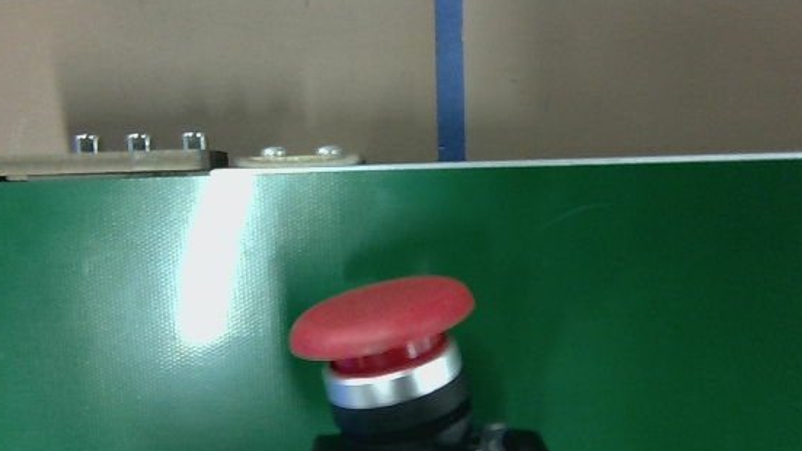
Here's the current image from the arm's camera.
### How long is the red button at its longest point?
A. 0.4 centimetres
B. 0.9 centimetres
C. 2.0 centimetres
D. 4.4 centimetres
D

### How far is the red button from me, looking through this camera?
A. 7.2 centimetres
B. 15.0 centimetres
B

